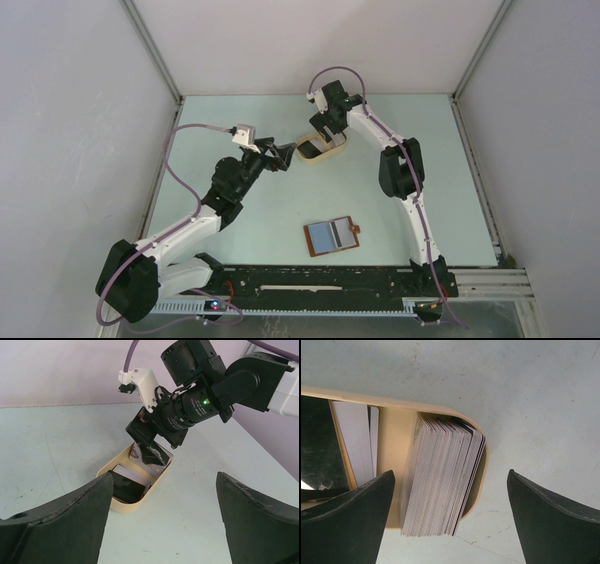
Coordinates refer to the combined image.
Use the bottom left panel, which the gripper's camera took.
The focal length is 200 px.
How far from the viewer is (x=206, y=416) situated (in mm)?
298

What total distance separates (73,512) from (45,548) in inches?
0.80

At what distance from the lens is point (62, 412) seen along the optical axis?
0.536 meters

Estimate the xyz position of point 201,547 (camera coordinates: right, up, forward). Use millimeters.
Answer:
(101, -187, 383)

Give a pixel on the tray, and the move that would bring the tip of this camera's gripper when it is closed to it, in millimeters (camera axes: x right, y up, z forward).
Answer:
(128, 506), offset (-49, -82, 222)

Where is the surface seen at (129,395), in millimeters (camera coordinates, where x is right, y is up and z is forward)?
(-62, 175, 637)

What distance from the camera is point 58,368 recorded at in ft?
1.584

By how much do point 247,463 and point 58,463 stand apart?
1.745 feet

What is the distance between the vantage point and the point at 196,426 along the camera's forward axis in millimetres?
670

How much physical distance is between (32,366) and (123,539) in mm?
410

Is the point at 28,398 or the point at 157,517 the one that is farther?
the point at 28,398

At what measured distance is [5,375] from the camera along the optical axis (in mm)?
445

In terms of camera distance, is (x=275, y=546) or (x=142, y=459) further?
(x=142, y=459)

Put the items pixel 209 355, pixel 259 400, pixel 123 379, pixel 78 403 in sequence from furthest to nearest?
pixel 78 403 > pixel 123 379 > pixel 209 355 > pixel 259 400

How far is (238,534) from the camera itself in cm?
10.1

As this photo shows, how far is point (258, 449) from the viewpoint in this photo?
69.0 centimetres

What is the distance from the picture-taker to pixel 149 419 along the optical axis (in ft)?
1.142

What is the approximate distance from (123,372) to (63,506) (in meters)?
0.296
